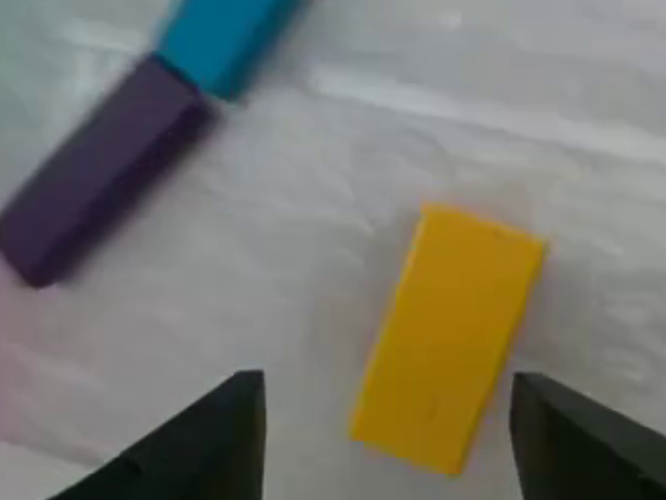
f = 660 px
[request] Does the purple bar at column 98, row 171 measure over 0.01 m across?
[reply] yes
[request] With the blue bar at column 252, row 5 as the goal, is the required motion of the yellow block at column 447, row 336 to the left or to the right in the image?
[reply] left
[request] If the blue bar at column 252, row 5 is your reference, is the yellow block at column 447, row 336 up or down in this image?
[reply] down
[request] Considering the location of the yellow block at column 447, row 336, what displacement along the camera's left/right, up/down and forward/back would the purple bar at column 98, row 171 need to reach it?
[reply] 0.096 m right; 0.046 m down; 0.033 m back
